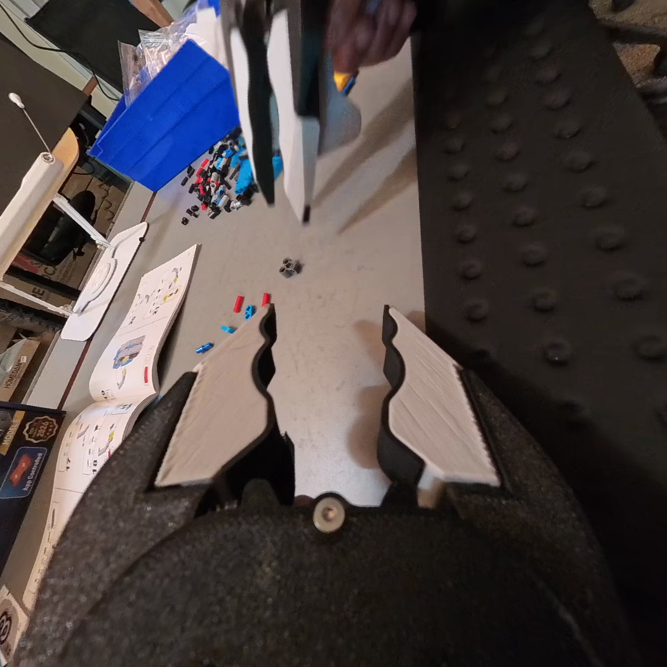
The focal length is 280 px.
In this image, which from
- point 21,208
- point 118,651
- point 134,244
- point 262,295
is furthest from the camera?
point 134,244

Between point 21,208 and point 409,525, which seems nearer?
point 409,525

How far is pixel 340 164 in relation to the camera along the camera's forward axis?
0.25m

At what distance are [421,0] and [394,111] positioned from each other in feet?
0.20

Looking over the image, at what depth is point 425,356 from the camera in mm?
98

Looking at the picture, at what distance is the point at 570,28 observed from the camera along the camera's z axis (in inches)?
5.97

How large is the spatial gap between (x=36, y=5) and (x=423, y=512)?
606.2 cm

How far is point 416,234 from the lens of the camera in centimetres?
18.0

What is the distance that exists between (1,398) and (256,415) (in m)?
4.08

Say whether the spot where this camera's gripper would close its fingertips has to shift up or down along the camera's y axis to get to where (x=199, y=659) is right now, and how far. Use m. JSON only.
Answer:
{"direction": "down", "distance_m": 0.057}

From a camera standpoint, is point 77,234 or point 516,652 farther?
point 77,234

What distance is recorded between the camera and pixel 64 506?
0.874 ft

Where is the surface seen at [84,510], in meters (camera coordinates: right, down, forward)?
(-0.050, 0.035, 0.056)

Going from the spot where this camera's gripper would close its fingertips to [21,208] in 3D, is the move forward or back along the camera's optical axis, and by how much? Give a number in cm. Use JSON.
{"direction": "forward", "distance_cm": 19.5}

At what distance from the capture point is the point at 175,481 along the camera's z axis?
2.39 inches

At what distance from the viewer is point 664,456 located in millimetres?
80

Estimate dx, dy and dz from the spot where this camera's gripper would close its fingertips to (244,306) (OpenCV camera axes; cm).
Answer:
(-8.0, -1.0, 9.8)

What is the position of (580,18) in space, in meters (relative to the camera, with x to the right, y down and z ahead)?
(0.134, -0.170, 0.151)

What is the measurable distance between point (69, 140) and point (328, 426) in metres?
0.55

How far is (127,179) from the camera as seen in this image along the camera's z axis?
358.6 centimetres

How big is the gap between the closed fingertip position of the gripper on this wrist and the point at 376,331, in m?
0.03

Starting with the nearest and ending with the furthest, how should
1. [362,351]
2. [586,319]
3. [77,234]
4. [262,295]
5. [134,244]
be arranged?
[586,319]
[362,351]
[262,295]
[134,244]
[77,234]

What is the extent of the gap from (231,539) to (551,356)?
0.376 feet

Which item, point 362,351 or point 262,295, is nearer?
point 362,351

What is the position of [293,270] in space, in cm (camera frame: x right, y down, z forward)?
(-3.2, -5.1, 22.7)

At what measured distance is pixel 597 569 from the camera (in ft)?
0.16

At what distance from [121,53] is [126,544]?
0.74m
